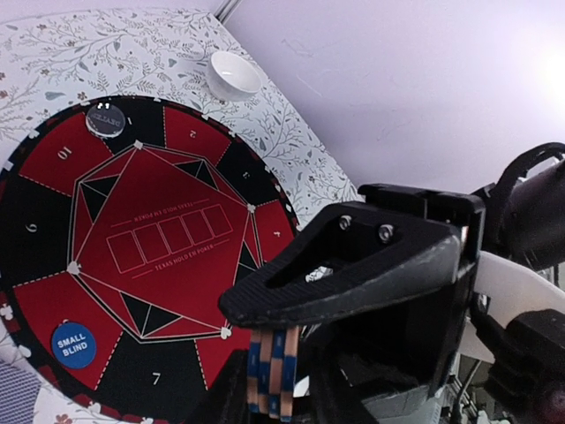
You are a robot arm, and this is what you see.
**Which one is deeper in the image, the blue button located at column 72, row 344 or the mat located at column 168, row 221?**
mat

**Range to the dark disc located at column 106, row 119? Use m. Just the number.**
0.370

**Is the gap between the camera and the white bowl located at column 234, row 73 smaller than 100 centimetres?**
yes

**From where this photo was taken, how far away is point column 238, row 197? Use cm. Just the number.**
48.5

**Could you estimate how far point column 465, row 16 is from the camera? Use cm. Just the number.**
49.0

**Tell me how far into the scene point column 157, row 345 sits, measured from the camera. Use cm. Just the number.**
29.9

